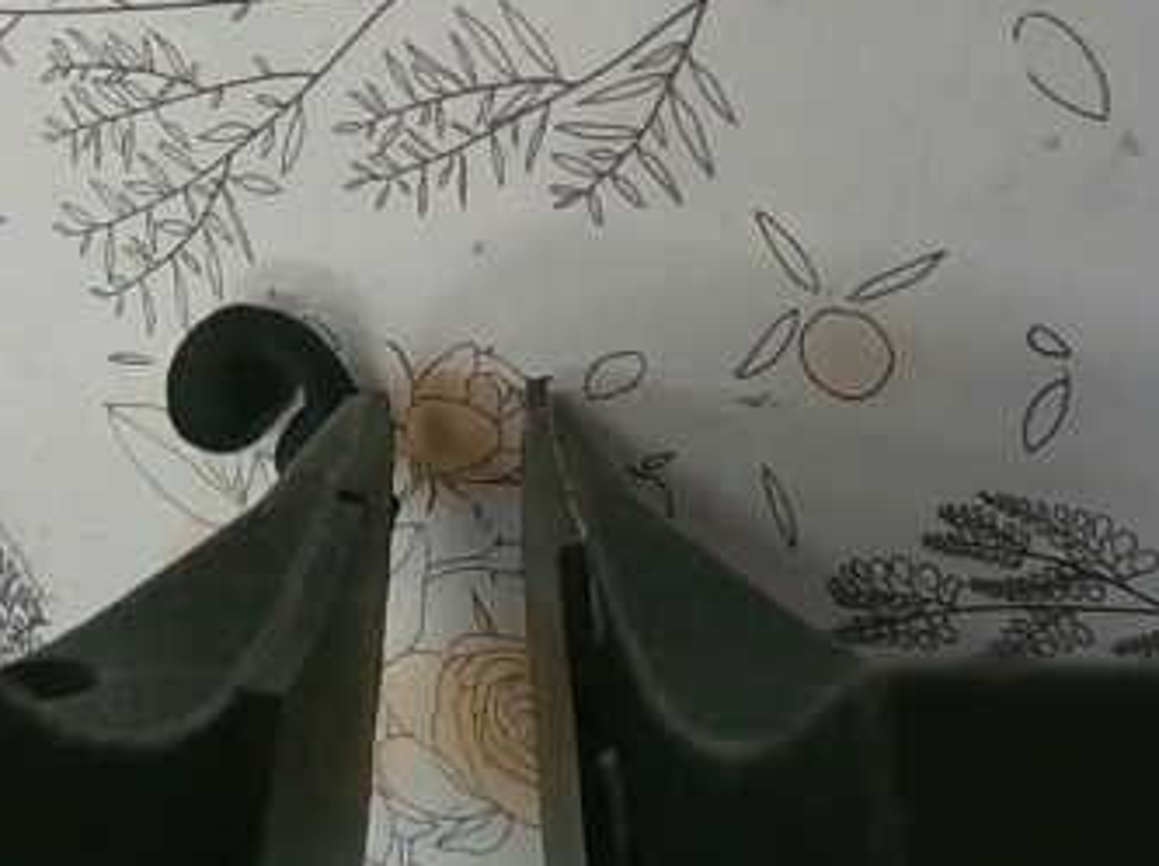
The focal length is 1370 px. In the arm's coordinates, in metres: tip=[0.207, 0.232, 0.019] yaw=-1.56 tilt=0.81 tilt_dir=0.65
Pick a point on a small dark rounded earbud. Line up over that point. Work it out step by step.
Small dark rounded earbud: pixel (248, 359)
Where the gripper would land: (498, 407)
Error right in the image ≈ -0.029 m
Error up in the image ≈ 0.003 m
Image right, in the arm's axes = (cos(yaw), sin(yaw)) = (cos(-1.56), sin(-1.56)) = (0.011, -1.000)
Image up, in the arm's axes = (-sin(yaw), cos(yaw)) = (1.000, 0.011)
Move = error right × image right + error up × image up = -0.029 × (0.011, -1.000) + 0.003 × (1.000, 0.011) = (0.003, 0.029) m
Goal = tip + move = (0.207, 0.232) + (0.003, 0.029) = (0.210, 0.261) m
Length of the move = √(0.003² + 0.029²) = 0.029 m
Lined up to begin with (within 0.02 m)? 0.029 ≥ 0.02, so no
